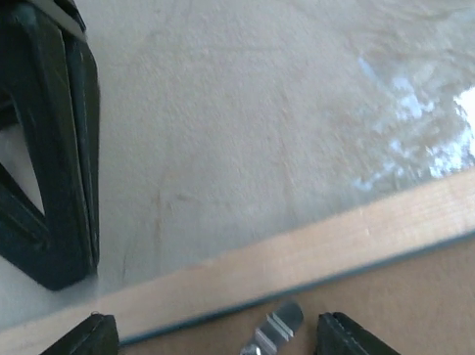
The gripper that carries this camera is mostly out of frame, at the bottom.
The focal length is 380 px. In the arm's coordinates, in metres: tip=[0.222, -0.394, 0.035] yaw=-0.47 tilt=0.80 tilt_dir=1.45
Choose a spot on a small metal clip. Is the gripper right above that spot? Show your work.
Small metal clip: at (270, 336)
Spot straight below the gripper: (235, 335)
Offset right in the picture ≈ 0.011 m
Offset up in the picture ≈ 0.000 m
Picture right, in the arm's axes = (cos(yaw), sin(yaw)) = (cos(-0.47), sin(-0.47)) = (0.892, -0.453)
Picture up, in the arm's axes = (-sin(yaw), cos(yaw)) = (0.453, 0.892)
Move = offset right × picture right + offset up × picture up = 0.011 × (0.892, -0.453) + 0.000 × (0.453, 0.892) = (0.010, -0.005) m
Target = tip + move = (0.222, -0.394) + (0.010, -0.005) = (0.232, -0.399) m
Length of the move = √(0.010² + (-0.005)²) = 0.011 m
Lined up (within 0.02 m)? 0.011 < 0.02, so yes
